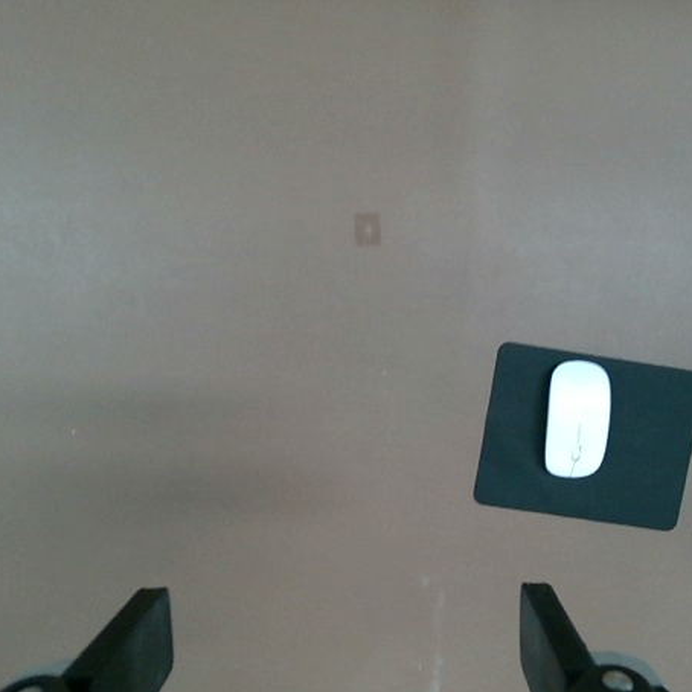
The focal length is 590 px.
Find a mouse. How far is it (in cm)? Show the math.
Position in the image: (579, 403)
Edge pixels: (574, 477), (582, 360)
Size in pixels = √((582 − 574)² + (477 − 360)²) = 117 px
Physical size ≈ 11.2 cm
Distance from the camera = focal length × physical size / size in pixels = 590 × 11.2 / 117 = 56.5 cm
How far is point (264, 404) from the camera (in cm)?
57.3
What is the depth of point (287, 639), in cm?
59.6
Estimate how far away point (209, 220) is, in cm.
55.6
